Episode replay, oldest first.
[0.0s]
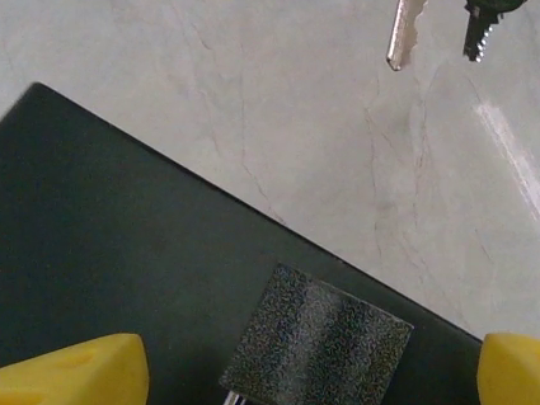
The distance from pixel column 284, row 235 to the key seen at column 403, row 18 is 0.061 m.
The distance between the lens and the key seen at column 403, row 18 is 0.084 m.
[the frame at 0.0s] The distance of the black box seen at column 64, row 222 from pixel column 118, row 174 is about 0.019 m.
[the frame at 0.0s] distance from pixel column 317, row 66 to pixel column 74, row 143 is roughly 0.221 m
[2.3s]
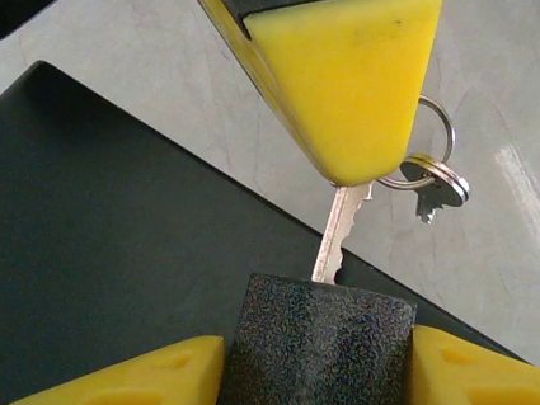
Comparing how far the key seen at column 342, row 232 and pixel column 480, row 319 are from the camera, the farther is pixel column 480, row 319.
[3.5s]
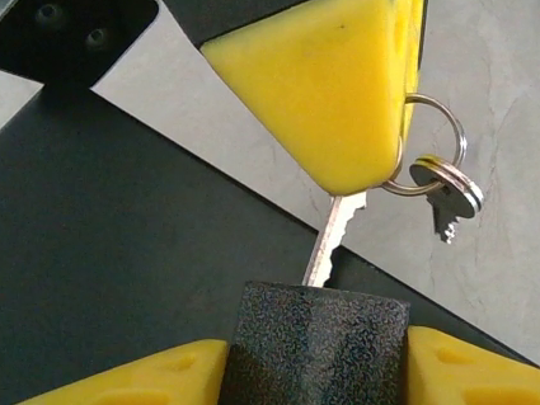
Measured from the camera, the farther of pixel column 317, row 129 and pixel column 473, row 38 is pixel column 473, row 38.
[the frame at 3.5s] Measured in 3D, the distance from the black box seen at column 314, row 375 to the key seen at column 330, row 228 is 0.028 m.
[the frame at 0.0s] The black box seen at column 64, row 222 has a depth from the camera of 0.137 m.
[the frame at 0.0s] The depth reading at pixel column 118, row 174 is 0.138 m.
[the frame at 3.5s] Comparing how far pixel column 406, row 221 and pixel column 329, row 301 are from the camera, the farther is pixel column 406, row 221.
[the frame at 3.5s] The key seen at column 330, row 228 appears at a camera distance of 0.099 m.
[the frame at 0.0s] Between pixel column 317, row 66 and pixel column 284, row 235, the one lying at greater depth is pixel column 317, row 66.
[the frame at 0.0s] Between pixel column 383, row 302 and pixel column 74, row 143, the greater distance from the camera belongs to pixel column 74, row 143.
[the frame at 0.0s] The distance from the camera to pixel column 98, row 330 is 0.126 m.
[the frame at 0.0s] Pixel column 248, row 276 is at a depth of 0.124 m.
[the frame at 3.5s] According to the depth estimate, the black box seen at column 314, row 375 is 0.085 m from the camera.
